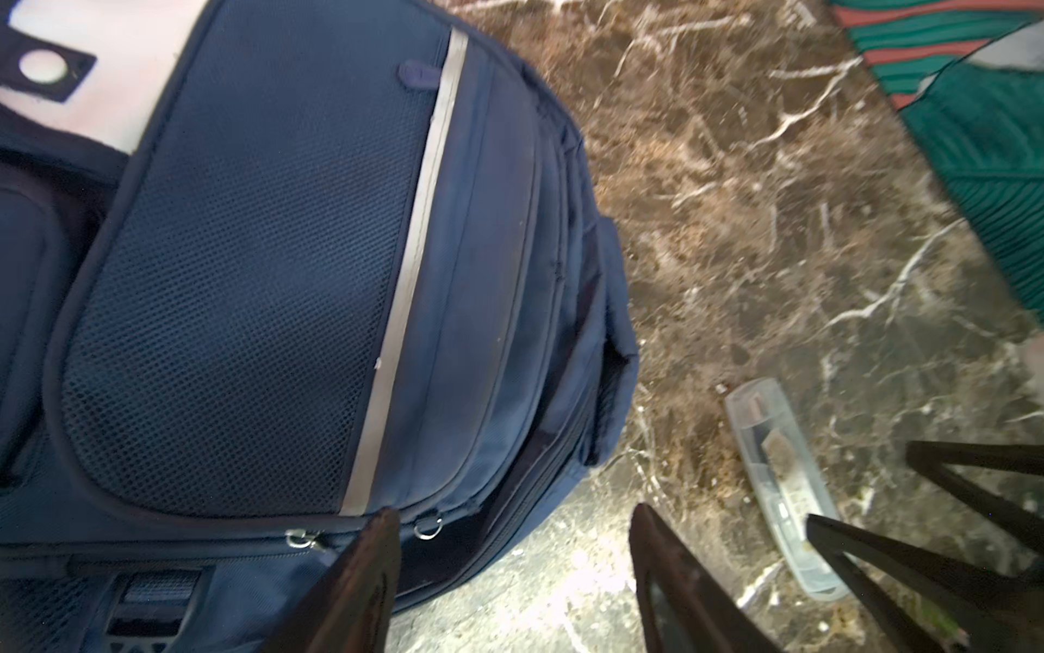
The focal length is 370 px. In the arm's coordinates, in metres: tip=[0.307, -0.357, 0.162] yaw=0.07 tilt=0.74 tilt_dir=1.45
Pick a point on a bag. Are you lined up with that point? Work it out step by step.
Bag: at (331, 330)
Spot straight below the gripper: (478, 477)
Error right in the image ≈ -0.066 m
Error up in the image ≈ 0.061 m
Image right, in the arm's axes = (cos(yaw), sin(yaw)) = (cos(0.07), sin(0.07)) = (0.998, 0.070)
Image up, in the arm's axes = (-sin(yaw), cos(yaw)) = (-0.070, 0.998)
Move = error right × image right + error up × image up = -0.066 × (0.998, 0.070) + 0.061 × (-0.070, 0.998) = (-0.070, 0.056) m
New position = tip + move = (0.307, -0.357) + (-0.070, 0.056) = (0.237, -0.301) m
Length of the move = √((-0.070)² + 0.056²) = 0.090 m
Lined up (within 0.02 m)? 0.090 ≥ 0.02, so no
